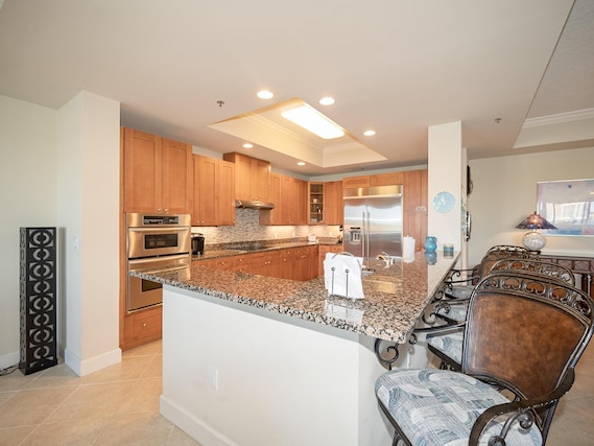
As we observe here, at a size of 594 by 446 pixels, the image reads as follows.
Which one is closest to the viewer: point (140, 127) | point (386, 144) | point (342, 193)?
point (140, 127)

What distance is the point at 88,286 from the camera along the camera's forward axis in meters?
2.46

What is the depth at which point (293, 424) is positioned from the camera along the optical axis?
1.25 m

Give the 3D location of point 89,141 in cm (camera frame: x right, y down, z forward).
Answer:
(-183, -72, 245)

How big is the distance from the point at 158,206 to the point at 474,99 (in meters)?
3.34

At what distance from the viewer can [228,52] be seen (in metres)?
1.87

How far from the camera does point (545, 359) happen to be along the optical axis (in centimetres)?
106

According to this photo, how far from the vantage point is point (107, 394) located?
2.15 m

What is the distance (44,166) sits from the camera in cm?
273

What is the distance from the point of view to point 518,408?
0.78m

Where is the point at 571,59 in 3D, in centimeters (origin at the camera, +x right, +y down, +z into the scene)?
(242, -145, 248)

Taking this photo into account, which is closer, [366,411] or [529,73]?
[366,411]

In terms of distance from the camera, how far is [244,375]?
1418mm

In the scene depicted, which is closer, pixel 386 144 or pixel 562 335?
pixel 562 335

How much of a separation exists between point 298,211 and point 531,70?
432 cm

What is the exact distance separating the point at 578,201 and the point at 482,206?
1.16 m

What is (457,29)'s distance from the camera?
1644 millimetres

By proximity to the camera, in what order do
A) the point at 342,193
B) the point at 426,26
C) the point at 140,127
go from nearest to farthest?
the point at 426,26 < the point at 140,127 < the point at 342,193

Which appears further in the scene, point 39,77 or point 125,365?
point 125,365

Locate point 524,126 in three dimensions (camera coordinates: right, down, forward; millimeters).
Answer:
(3215, -1360, 3978)

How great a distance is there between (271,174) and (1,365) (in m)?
4.12

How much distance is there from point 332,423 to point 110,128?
9.48 ft

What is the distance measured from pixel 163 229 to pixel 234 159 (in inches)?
69.8
